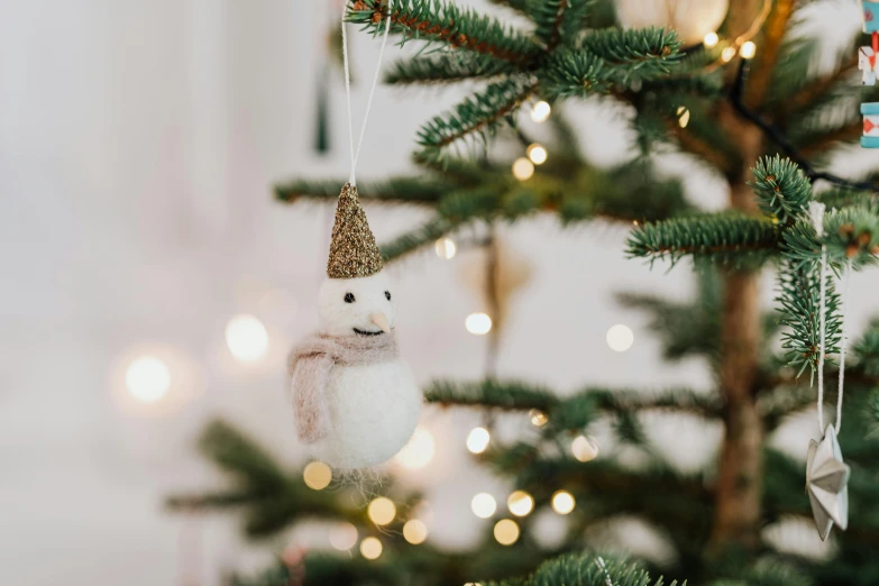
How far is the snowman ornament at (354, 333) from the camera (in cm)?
41.3
